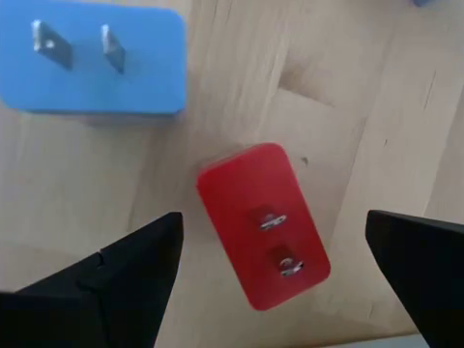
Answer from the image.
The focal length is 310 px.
- If the column index for the red block at [246, 185] were accidentally copied from the blue block at [41, 87], would it be too large or too small, with columns numbered left to right?
= too small
- Supposing the image were spun a quarter turn four times, would the blue block at [41, 87] lie to the left or right of the red block at [246, 185]?
= left
